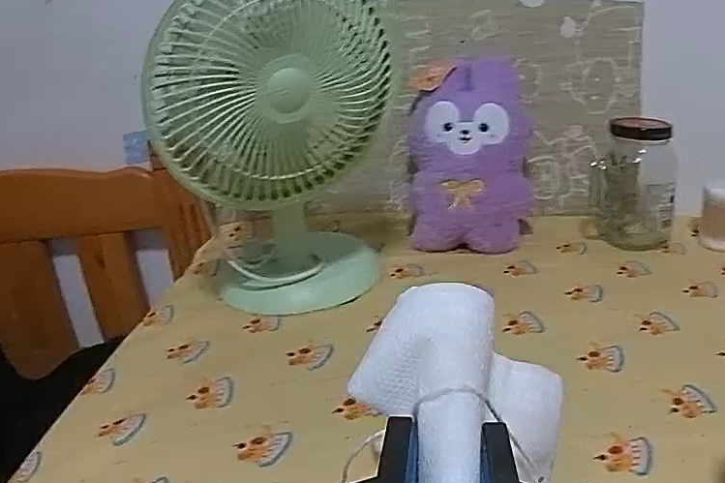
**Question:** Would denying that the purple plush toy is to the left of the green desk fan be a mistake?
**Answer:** no

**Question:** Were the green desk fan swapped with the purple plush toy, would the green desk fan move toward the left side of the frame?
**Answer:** no

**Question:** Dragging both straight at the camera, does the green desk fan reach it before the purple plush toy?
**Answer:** yes

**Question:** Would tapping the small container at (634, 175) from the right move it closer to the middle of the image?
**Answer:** yes

